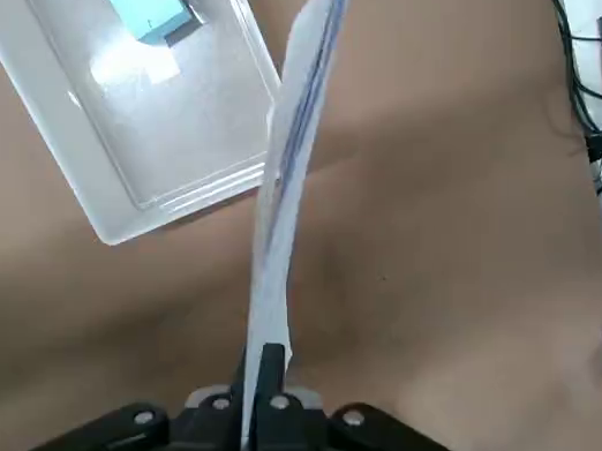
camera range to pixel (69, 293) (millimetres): 591
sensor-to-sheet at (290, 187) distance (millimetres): 121
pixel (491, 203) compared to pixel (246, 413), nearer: pixel (246, 413)
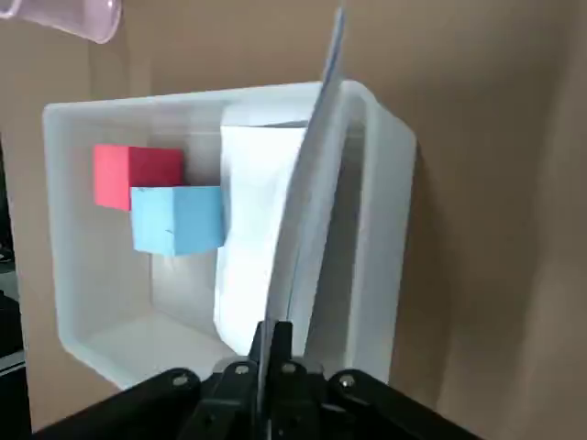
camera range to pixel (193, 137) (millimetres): 361
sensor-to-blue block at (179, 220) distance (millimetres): 302
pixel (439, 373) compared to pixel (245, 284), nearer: pixel (439, 373)
